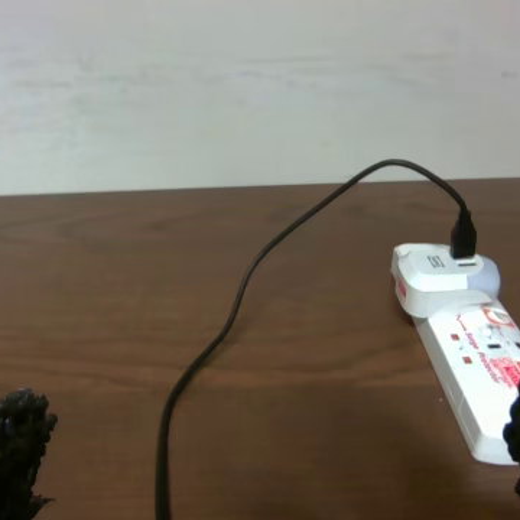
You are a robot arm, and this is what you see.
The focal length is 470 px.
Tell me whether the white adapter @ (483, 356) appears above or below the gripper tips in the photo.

The white adapter @ (483, 356) appears above the gripper tips in the photo.

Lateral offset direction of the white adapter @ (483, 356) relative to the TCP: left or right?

Right, that's it.

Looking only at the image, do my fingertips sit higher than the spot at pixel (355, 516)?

Yes.

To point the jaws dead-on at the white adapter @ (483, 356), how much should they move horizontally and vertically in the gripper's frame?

Move 139 mm to the right and 111 mm down.

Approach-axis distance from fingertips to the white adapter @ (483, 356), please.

The white adapter @ (483, 356) is 177 mm ahead.

